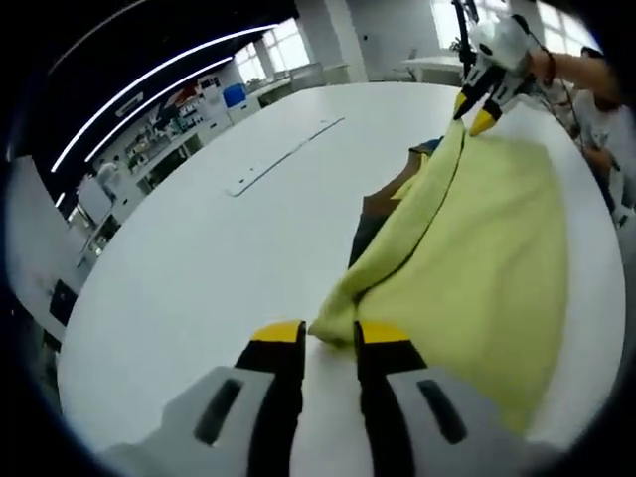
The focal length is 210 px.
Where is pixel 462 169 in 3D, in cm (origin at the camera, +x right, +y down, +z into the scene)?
(16.2, -7.7, 20.6)

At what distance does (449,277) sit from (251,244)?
0.197 m

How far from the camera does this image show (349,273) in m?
0.140

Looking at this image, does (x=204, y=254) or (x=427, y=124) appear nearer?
(x=204, y=254)

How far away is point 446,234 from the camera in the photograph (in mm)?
159

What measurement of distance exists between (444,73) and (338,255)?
2417 mm

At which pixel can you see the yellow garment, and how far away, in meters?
(478,267), 0.131 meters

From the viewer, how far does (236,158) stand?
440 mm

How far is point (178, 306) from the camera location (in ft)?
0.627

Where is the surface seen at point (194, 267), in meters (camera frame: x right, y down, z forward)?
(-0.171, 0.044, 0.227)

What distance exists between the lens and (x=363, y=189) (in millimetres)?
234

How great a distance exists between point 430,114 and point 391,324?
1.353 feet

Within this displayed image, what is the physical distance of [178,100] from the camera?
4092mm

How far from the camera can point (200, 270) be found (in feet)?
0.721

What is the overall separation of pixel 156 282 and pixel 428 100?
68.4 cm

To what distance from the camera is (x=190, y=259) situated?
24.1 centimetres

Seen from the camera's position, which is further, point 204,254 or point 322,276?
point 204,254

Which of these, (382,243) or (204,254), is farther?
(204,254)

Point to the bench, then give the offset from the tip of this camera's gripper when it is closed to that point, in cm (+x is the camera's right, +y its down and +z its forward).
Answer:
(219,267), offset (-12.1, -1.2, 9.0)
